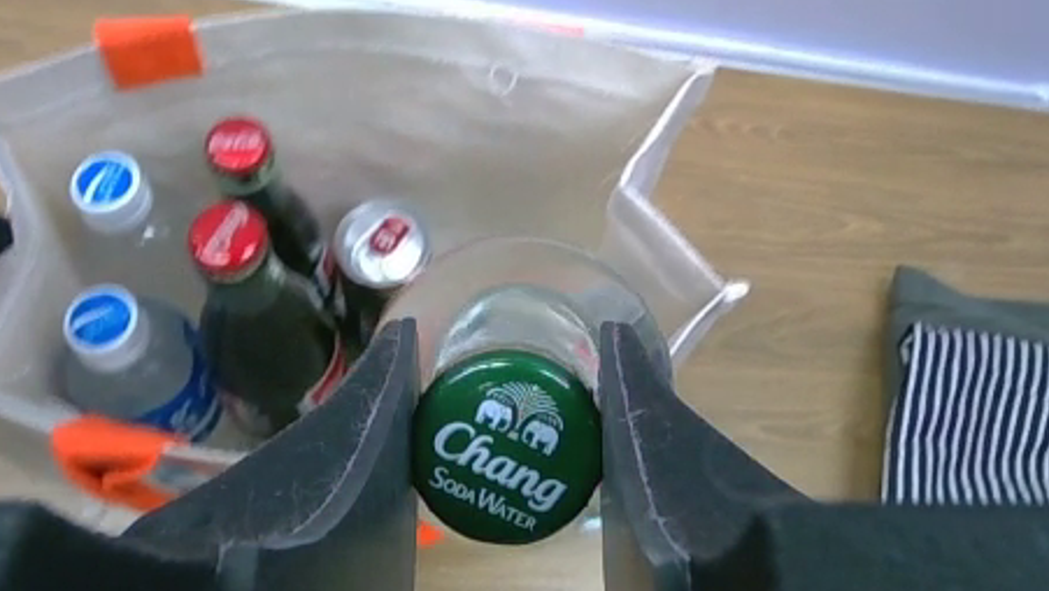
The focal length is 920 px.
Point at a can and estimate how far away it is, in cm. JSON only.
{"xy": [384, 247], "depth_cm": 49.6}
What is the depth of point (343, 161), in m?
0.51
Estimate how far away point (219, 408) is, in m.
0.47
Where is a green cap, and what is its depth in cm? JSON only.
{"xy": [508, 429], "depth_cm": 11.9}
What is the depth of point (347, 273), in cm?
48.7
